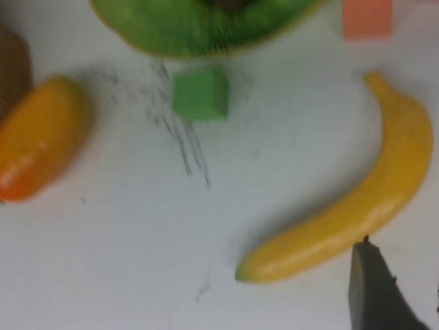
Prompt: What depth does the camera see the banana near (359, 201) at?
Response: About 0.261 metres

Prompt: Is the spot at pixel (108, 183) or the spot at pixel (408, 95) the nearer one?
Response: The spot at pixel (408, 95)

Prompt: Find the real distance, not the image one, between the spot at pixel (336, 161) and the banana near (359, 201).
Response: About 0.051 metres

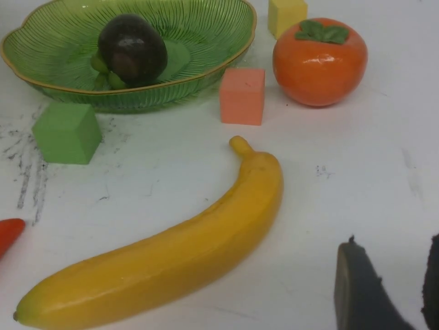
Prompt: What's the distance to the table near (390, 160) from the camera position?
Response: About 0.311 metres

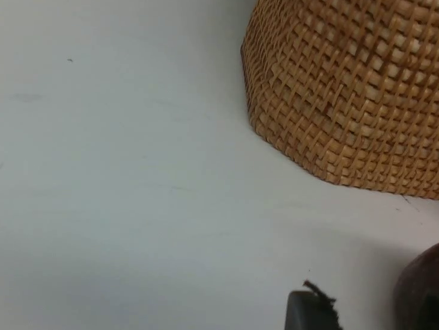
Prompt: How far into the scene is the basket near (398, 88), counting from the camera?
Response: About 0.276 metres

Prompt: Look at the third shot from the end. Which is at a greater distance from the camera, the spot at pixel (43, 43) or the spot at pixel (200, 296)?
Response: The spot at pixel (43, 43)

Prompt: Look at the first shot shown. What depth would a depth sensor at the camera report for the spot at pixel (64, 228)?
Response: About 0.380 metres

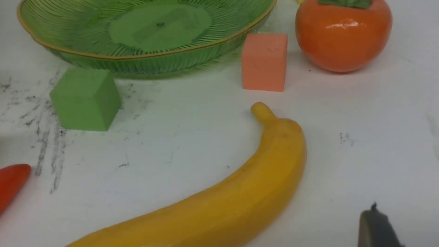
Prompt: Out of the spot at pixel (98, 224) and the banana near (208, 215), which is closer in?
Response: The banana near (208, 215)

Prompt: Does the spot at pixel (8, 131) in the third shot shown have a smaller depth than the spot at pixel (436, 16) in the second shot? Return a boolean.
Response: True

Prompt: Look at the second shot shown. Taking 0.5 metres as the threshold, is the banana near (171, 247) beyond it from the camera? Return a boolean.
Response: False

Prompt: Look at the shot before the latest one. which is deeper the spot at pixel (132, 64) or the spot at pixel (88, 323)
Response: The spot at pixel (132, 64)

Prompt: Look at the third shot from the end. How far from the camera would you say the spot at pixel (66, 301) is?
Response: About 0.212 metres

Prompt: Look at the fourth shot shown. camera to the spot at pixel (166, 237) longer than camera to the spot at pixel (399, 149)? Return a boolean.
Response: False

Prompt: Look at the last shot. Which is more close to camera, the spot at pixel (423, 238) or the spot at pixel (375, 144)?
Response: The spot at pixel (423, 238)

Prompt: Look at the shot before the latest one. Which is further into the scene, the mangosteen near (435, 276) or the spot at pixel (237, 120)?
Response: The spot at pixel (237, 120)

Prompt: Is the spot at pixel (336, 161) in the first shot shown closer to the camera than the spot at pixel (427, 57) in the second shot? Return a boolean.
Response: True

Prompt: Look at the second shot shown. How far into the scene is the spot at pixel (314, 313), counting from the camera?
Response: About 0.226 metres

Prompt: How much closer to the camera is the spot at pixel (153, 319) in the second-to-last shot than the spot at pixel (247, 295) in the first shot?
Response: 0.088 metres

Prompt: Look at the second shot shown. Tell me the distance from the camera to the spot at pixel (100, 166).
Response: About 0.330 metres

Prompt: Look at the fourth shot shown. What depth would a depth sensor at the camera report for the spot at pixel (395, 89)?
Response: About 0.340 metres

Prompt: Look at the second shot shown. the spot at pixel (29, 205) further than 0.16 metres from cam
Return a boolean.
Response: True

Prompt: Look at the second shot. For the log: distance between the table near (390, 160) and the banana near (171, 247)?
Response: About 0.184 metres

